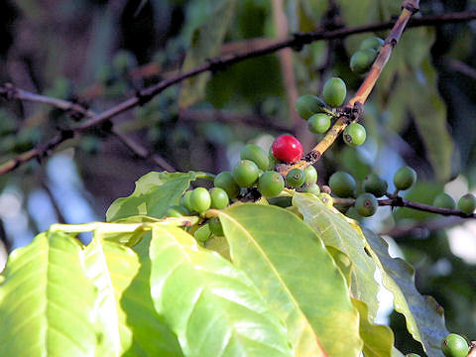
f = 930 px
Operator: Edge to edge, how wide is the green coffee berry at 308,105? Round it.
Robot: 1 cm
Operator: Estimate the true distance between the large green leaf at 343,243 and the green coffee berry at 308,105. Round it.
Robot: 10 cm
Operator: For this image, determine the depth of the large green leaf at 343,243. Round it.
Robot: 38 cm
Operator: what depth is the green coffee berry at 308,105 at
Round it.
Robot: 46 cm
